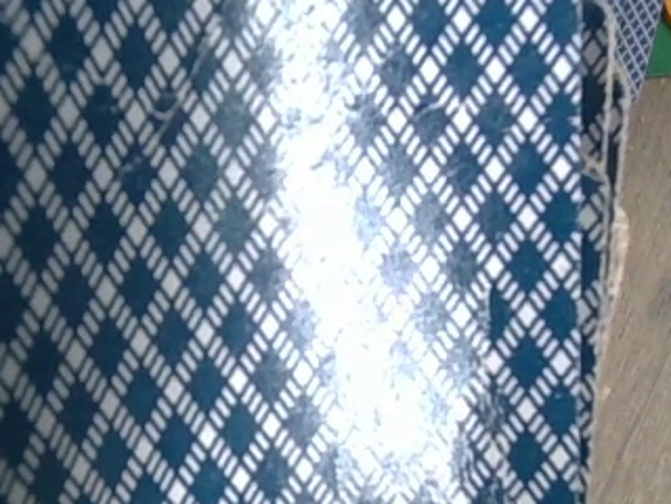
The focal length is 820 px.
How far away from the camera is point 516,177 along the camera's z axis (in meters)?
0.053

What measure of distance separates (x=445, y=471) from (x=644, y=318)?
26.6 centimetres

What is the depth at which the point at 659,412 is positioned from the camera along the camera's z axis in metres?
0.294

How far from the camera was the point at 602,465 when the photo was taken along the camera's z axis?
0.953ft

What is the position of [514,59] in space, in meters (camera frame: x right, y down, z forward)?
(0.011, -0.012, 0.053)

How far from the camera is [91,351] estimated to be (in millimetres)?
49

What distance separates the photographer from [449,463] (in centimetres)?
5.3

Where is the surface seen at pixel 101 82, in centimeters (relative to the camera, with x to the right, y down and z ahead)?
(-1.4, -1.0, 5.0)

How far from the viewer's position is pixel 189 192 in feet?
0.168

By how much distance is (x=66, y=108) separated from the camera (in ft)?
0.161

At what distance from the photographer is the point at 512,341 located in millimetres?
53

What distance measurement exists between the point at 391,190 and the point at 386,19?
0.010 meters

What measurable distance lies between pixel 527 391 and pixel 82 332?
28 millimetres

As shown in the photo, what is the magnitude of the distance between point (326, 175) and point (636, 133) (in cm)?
28.0

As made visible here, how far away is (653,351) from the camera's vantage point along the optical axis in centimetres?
29.6

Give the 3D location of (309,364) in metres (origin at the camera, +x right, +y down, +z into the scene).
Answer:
(-0.002, 0.007, 0.052)
